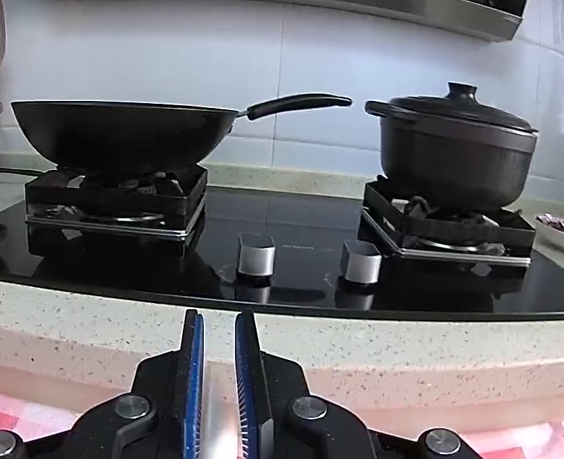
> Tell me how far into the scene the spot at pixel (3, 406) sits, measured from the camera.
11.6 in.
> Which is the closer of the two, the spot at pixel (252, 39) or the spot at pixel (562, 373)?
The spot at pixel (562, 373).
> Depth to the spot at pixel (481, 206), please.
20.3 in.
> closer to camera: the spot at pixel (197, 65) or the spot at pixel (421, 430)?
The spot at pixel (421, 430).
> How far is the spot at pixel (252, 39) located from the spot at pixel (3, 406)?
29.0 in.
